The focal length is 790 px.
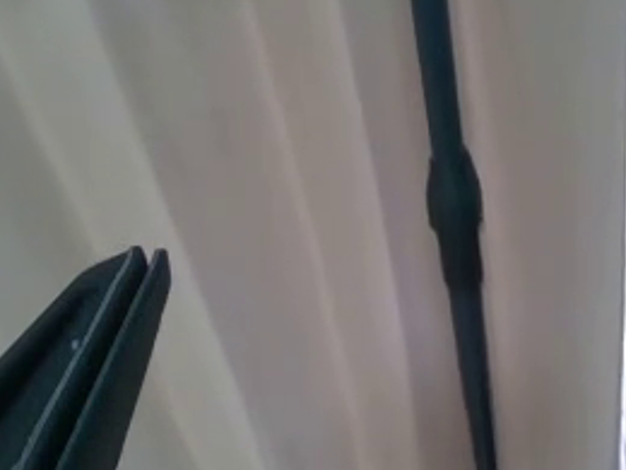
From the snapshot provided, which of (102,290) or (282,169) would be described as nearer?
(102,290)

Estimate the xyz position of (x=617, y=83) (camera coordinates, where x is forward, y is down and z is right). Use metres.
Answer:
(0.600, -0.117, 0.236)

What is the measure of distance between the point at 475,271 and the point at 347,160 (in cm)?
19.5

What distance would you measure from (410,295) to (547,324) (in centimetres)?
14.7

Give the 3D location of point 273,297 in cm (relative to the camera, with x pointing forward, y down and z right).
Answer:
(76.4, 6.0, -3.5)

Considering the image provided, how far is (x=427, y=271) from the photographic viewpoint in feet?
2.439

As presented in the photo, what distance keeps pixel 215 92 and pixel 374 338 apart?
0.945 feet

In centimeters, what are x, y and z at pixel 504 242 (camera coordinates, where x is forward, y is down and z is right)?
(74.3, 0.6, 18.4)

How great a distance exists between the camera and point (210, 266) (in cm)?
71.9

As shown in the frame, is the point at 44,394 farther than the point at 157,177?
No

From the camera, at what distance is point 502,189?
713 millimetres

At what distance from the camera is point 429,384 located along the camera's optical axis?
2.691ft

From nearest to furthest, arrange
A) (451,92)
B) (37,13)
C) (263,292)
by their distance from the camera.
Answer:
(451,92) < (37,13) < (263,292)

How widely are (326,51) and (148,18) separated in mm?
131

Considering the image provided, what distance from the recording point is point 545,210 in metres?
0.699

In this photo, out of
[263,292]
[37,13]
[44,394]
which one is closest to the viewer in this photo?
[44,394]

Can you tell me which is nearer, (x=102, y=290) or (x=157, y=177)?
(x=102, y=290)

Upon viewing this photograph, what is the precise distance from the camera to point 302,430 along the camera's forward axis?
2.837 ft

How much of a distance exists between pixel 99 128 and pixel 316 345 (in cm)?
30.6

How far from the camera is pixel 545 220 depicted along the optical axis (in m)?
0.706

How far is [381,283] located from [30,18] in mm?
356

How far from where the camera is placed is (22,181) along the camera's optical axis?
0.718 m

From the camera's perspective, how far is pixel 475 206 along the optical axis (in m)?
0.479
